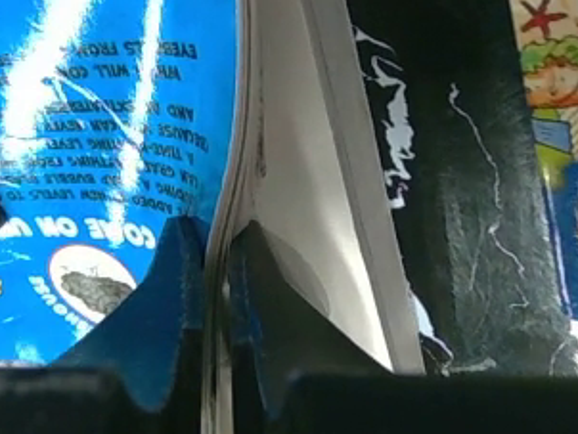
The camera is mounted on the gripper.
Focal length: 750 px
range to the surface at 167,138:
0.15 m
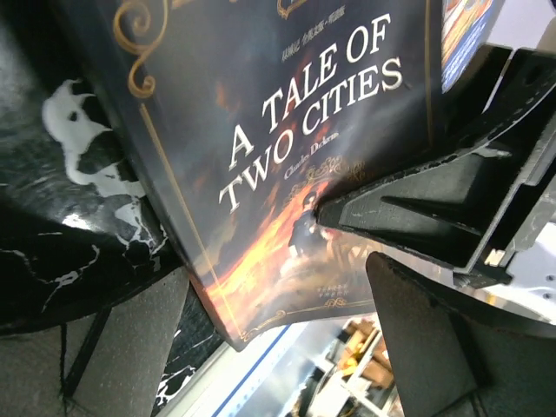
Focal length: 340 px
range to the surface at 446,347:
0.07 m
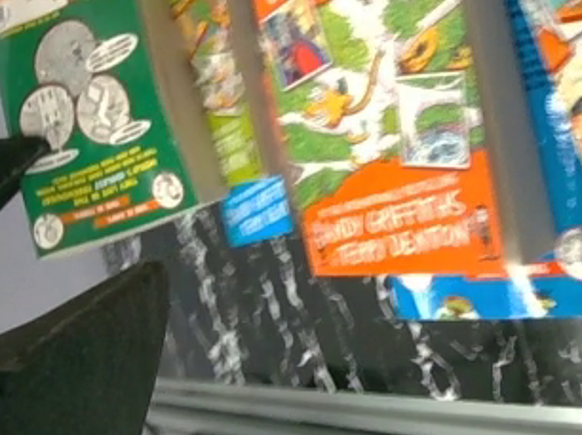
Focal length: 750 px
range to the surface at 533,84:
0.29 m
